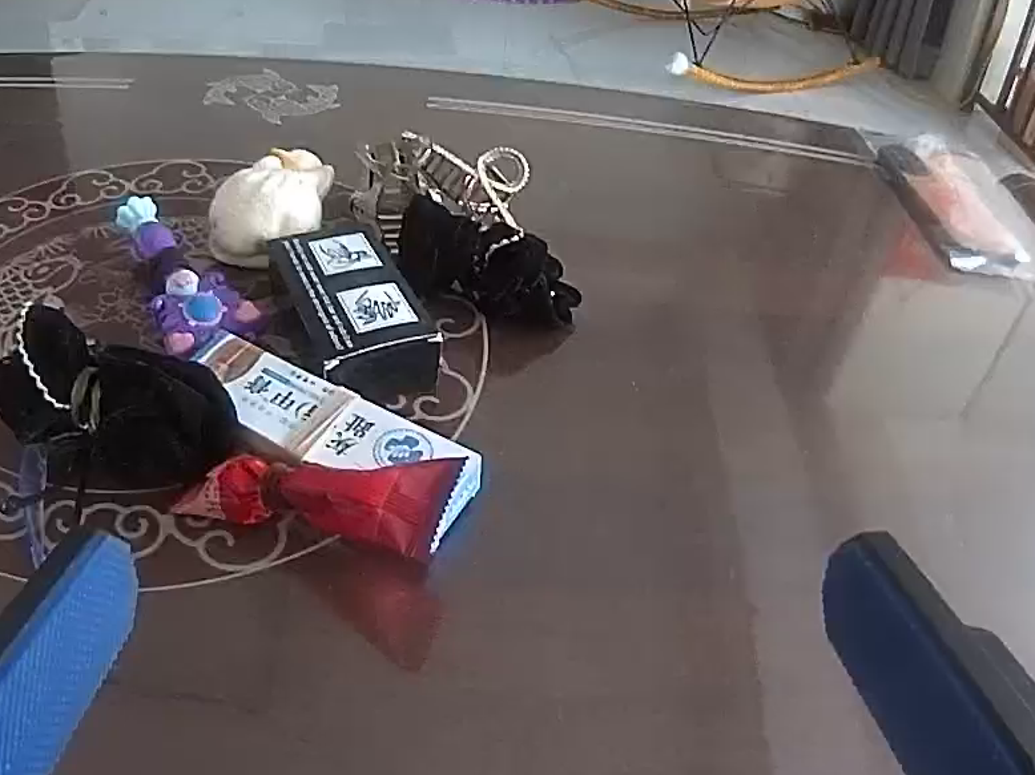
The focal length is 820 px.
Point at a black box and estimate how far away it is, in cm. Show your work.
Position in the image: (375, 338)
Opposite edges: (303, 331), (412, 292)
Size in pixels = sqrt((412 - 303)**2 + (331 - 292)**2) = 116 px
Actual size ~ 5.6 cm
Depth = focal length * actual size / size in pixels = 820 * 5.6 / 116 = 39.6 cm
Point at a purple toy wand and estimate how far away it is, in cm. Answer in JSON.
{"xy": [190, 302], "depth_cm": 39.4}
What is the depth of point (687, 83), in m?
1.953
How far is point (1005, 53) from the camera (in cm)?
199.6
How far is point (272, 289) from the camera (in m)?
0.439
